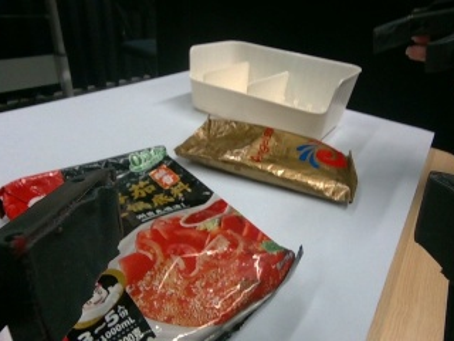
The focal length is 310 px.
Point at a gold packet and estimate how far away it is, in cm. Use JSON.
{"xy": [275, 157], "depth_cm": 33.4}
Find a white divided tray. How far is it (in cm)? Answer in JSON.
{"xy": [263, 85], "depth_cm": 45.3}
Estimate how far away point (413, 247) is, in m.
0.30
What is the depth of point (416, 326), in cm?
22.5
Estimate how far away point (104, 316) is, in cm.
15.4
